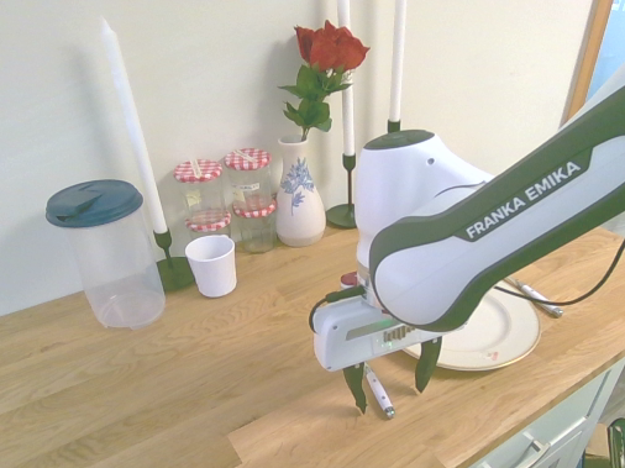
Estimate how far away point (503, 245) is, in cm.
33.0
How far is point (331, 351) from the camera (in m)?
0.547
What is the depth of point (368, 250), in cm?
50.3
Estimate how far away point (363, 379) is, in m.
0.601
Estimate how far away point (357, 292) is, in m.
0.536
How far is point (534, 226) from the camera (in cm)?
31.5
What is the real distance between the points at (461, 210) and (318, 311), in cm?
23.3
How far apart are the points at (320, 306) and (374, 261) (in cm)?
14.6
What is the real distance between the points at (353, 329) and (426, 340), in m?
0.105
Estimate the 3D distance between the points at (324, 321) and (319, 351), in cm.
4.0
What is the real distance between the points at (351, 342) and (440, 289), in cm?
20.8
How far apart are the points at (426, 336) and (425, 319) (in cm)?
21.6
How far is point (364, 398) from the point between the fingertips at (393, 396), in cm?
5.4
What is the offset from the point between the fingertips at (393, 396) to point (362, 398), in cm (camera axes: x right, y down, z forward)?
-4.3, -0.6, -3.8
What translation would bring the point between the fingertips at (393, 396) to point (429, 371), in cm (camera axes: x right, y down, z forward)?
4.5, -3.7, -1.6
